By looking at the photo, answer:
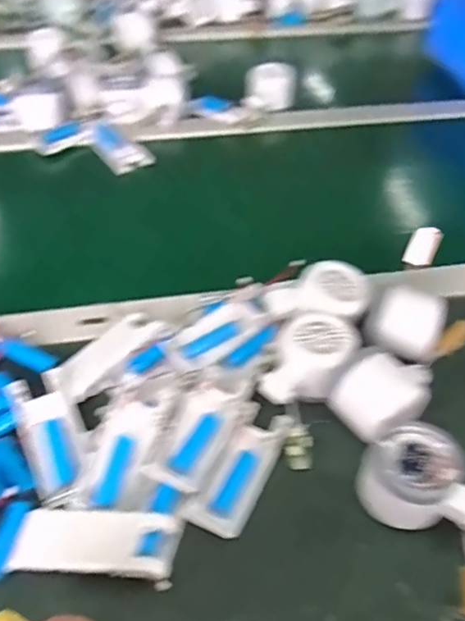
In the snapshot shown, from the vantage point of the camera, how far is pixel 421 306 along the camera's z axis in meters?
0.457

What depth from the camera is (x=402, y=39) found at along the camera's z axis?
1.049 m

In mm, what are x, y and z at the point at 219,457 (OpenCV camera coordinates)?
(-10, 109, 408)

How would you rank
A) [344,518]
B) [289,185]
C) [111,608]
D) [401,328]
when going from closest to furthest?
[111,608], [344,518], [401,328], [289,185]

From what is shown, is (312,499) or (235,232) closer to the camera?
(312,499)

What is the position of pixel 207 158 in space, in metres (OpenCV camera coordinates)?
(-0.035, -0.217, 0.805)

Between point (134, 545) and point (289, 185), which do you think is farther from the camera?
point (289, 185)

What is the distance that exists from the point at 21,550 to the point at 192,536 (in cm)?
11.1

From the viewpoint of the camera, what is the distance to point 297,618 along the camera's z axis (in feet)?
1.132

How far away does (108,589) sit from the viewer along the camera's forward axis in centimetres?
35.2

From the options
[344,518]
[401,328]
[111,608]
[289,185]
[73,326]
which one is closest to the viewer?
[111,608]

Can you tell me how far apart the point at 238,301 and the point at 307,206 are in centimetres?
39.6

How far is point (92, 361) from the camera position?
0.461m

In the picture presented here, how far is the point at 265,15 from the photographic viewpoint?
1.006 m

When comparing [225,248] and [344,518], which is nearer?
[344,518]

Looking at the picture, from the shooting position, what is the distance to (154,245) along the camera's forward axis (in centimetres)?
88.5

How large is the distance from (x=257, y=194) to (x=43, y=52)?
0.402 metres

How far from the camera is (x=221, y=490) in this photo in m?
0.389

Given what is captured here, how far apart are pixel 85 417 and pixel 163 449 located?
70 millimetres

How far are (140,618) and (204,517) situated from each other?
7.3cm

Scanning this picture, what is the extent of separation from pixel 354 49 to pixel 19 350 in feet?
2.939

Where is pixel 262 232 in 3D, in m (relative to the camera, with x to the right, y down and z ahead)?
(0.046, -0.119, 0.853)

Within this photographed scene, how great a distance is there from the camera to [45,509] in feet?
1.241
